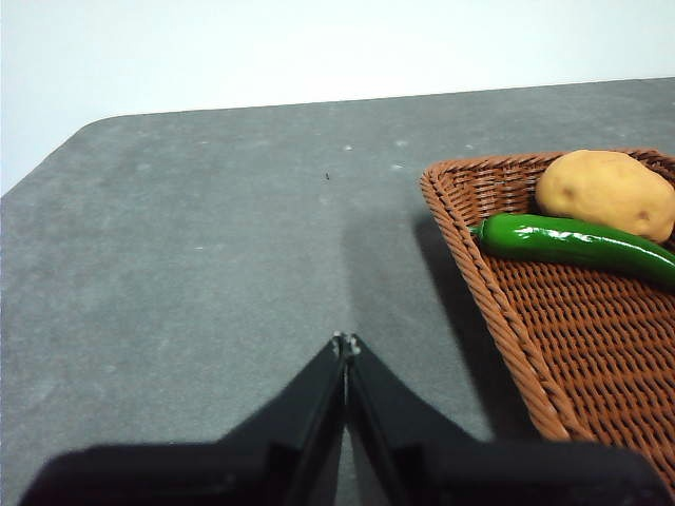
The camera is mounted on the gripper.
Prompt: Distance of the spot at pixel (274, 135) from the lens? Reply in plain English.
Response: The distance between the lens and the spot at pixel (274, 135) is 62.5 centimeters.

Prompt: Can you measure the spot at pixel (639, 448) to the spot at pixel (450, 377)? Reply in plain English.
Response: The segment joining the spot at pixel (639, 448) and the spot at pixel (450, 377) has a length of 9.3 centimeters.

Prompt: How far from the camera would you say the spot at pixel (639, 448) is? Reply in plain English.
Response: The spot at pixel (639, 448) is at a depth of 21.4 centimeters.

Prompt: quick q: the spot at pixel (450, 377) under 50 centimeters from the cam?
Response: Yes

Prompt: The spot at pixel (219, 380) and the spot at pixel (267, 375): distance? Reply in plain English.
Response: A string stretched from the spot at pixel (219, 380) to the spot at pixel (267, 375) would measure 2.7 centimeters.

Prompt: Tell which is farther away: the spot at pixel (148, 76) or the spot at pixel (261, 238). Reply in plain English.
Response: Between the spot at pixel (148, 76) and the spot at pixel (261, 238), the greater distance from the camera belongs to the spot at pixel (148, 76).

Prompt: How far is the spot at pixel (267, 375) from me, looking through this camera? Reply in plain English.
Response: The spot at pixel (267, 375) appears at a camera distance of 27.8 centimeters.

